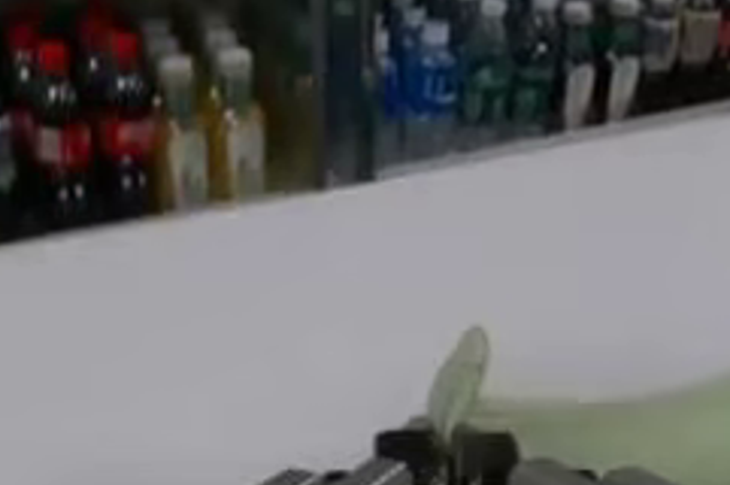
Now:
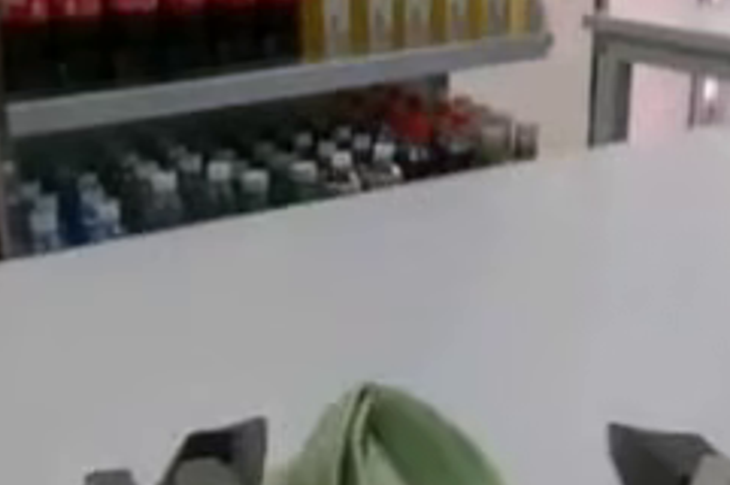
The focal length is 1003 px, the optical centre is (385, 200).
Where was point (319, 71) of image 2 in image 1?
out of view
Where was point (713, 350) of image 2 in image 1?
out of view
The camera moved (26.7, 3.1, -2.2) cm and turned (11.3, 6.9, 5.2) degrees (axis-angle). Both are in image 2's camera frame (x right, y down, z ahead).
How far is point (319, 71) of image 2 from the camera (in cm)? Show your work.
Same point in image 1: out of view, so can't triangulate
Estimated depth ≈ 141.9 cm
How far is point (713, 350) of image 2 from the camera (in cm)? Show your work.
Same point in image 1: out of view, so can't triangulate
Estimated depth ≈ 46.2 cm
